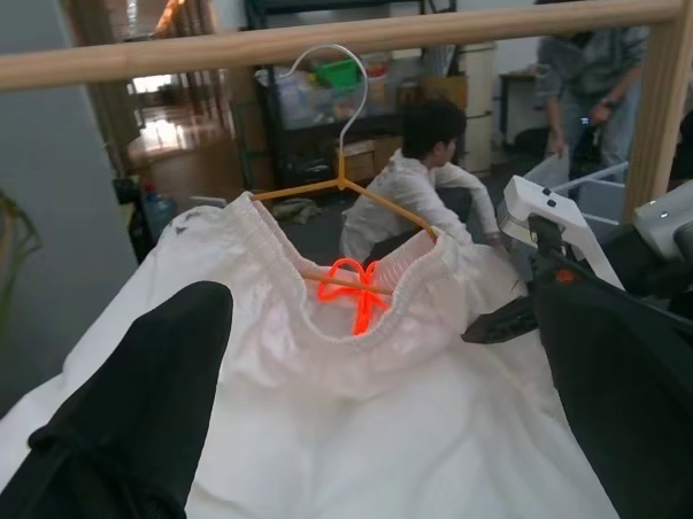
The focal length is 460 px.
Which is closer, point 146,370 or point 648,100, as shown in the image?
point 146,370

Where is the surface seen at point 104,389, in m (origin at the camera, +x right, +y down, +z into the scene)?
(-0.035, 0.019, 0.064)

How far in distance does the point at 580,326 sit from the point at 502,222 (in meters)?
0.22

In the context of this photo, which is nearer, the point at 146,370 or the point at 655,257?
the point at 146,370

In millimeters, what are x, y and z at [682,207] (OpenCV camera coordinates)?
(209, -33, 279)

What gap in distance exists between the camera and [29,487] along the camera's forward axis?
55mm

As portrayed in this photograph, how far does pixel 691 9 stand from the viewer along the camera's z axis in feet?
1.42

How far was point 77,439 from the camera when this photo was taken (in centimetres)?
6.0

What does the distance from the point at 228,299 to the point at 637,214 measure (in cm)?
29.6

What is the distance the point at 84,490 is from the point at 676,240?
1.066 feet

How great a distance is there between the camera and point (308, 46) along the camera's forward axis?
355 millimetres

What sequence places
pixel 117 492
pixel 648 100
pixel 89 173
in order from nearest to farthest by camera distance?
pixel 117 492, pixel 648 100, pixel 89 173

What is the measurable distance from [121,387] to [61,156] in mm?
925

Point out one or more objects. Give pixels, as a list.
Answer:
- wooden rail [324, 38]
- wire hanger [343, 179]

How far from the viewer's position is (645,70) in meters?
0.49

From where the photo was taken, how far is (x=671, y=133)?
19.31 inches

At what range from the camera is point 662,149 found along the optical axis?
0.50m

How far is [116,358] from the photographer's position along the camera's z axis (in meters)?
0.07
